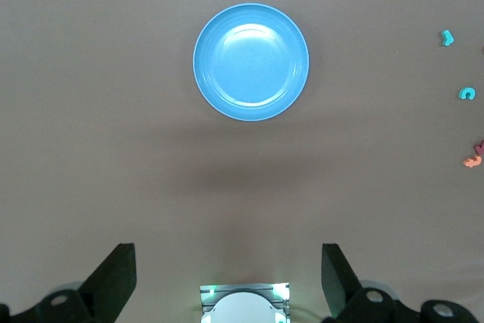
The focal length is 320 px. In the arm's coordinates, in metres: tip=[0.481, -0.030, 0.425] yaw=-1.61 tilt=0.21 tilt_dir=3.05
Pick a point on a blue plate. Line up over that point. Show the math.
Blue plate: at (250, 60)
Where the gripper would land: (245, 96)
Offset right in the image ≈ 0.011 m
Offset up in the image ≈ 0.061 m
Image right, in the arm's axes = (cos(yaw), sin(yaw)) = (cos(-1.61), sin(-1.61)) = (-0.039, -0.999)
Image up, in the arm's axes = (-sin(yaw), cos(yaw)) = (0.999, -0.039)
Move = offset right * image right + offset up * image up = 0.011 * (-0.039, -0.999) + 0.061 * (0.999, -0.039) = (0.061, -0.013) m
Goal = tip + move = (0.481, -0.030) + (0.061, -0.013) = (0.542, -0.043) m
Length of the move = sqrt(0.061^2 + (-0.013)^2) = 0.062 m
Lined up before moving (within 0.02 m)? 0.062 >= 0.02, so no
